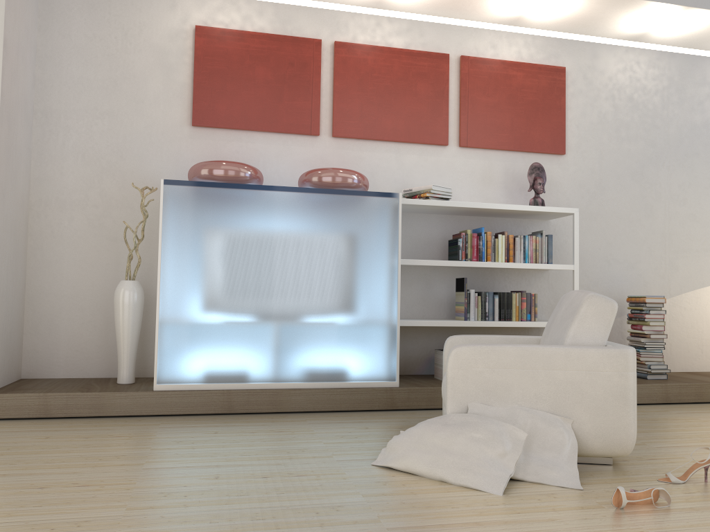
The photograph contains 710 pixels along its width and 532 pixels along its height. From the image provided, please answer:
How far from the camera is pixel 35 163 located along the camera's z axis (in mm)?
4539

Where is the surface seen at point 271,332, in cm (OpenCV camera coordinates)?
(-57, 46, 419)

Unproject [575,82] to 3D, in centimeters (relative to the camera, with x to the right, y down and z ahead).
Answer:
(200, -167, 559)

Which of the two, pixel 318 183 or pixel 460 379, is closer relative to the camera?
pixel 460 379

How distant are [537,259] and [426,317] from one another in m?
1.02

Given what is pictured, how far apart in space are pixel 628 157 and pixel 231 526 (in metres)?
4.99

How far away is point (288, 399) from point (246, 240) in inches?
43.9

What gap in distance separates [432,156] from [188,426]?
296cm

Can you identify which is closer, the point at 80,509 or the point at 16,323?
the point at 80,509

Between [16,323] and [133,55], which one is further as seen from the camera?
[133,55]

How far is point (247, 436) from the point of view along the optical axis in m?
3.47

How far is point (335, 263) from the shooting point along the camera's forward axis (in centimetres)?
432

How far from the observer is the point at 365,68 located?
511cm

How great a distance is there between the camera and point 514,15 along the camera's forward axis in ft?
17.3

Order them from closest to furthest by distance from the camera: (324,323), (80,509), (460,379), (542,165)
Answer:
1. (80,509)
2. (460,379)
3. (324,323)
4. (542,165)

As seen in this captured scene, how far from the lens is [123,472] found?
274 centimetres

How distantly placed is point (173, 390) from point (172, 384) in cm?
4

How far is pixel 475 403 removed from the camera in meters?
2.98

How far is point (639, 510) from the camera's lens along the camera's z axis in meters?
2.36

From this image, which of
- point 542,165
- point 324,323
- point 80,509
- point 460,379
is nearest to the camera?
point 80,509

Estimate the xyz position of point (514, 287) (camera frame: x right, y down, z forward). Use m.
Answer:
(1.39, 0.19, 5.36)

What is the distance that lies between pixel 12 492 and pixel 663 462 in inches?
117

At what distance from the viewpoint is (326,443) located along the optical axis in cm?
334
